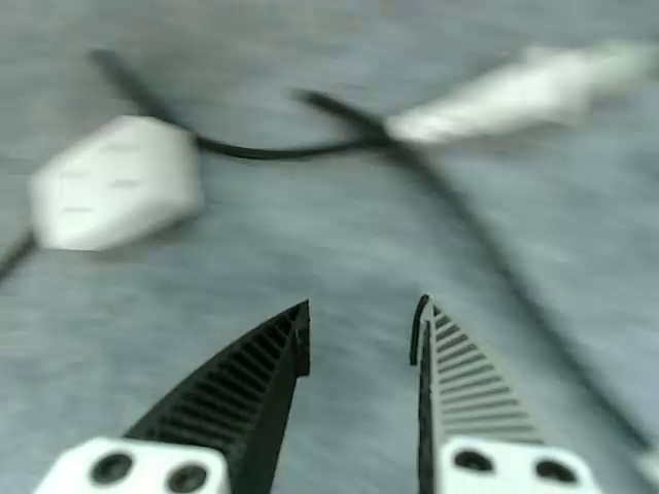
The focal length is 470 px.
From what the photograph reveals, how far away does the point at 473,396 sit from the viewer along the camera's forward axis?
0.092 meters

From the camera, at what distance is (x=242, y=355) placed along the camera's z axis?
4.23 inches

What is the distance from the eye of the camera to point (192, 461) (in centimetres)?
7.3

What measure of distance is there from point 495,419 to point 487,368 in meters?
0.015

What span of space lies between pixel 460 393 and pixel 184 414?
0.176 feet

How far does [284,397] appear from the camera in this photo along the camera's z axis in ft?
0.363

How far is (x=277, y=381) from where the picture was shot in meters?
0.104

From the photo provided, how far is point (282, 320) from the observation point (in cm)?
12.7

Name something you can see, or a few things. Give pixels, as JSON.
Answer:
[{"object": "white socket", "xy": [113, 196]}, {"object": "blurred white plug", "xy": [534, 92]}]

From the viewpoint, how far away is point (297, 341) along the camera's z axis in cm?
12.3

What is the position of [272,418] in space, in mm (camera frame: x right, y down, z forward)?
(-10, 38, 100)

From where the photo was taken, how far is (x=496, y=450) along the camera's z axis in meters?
0.074

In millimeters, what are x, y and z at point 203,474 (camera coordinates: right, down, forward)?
(-18, 36, 73)
